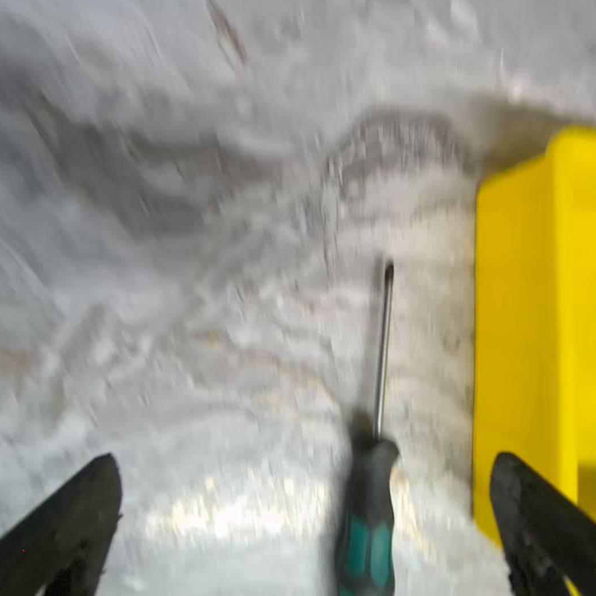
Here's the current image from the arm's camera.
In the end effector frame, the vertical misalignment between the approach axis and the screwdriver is 134 mm down.
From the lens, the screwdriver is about 205 mm away.
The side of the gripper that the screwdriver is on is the right.
